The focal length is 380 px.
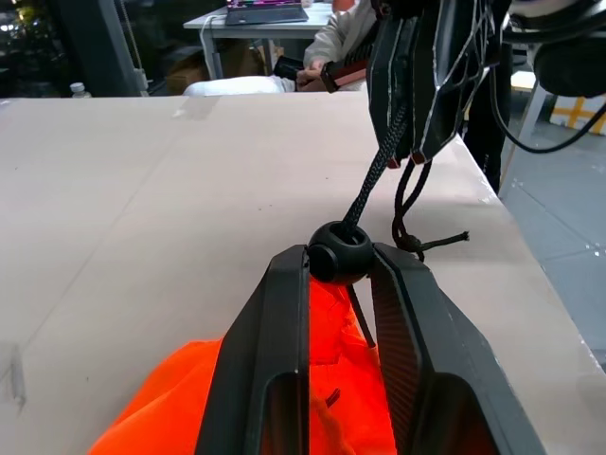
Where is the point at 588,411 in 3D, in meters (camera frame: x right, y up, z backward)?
(0.159, -0.102, -0.206)

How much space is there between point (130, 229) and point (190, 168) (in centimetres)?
11.7

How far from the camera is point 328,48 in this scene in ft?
3.85

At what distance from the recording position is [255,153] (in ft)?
1.50

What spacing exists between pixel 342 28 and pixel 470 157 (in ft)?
3.06

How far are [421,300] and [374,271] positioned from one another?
0.03 metres

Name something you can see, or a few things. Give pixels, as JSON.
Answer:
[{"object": "thin dark cord", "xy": [374, 174]}, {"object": "black round cord stopper", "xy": [337, 250]}, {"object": "desk", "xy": [256, 30]}]

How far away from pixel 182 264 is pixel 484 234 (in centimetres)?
25.9

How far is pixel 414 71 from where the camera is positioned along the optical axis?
97 mm

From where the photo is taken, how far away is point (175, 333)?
25.6cm

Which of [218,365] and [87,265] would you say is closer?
[218,365]

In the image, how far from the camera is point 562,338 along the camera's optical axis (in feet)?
0.80

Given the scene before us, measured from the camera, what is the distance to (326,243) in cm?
9.9

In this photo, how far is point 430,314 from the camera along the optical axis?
0.07 m

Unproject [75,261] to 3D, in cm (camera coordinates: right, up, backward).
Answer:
(-19.5, -2.9, -32.0)

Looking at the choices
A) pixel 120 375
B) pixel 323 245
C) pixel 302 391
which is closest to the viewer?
pixel 302 391

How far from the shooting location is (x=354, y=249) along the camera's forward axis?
3.84 inches

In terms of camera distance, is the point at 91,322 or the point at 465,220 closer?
the point at 91,322
